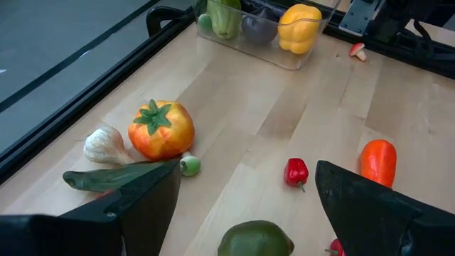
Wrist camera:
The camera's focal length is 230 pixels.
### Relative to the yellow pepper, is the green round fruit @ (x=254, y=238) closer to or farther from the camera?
closer

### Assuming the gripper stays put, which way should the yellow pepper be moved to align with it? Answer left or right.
left

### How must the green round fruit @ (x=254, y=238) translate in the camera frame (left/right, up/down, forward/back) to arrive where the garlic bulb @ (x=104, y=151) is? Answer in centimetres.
17.8 left, 8.0 up, 5.6 forward

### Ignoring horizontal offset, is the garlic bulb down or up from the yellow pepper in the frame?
down

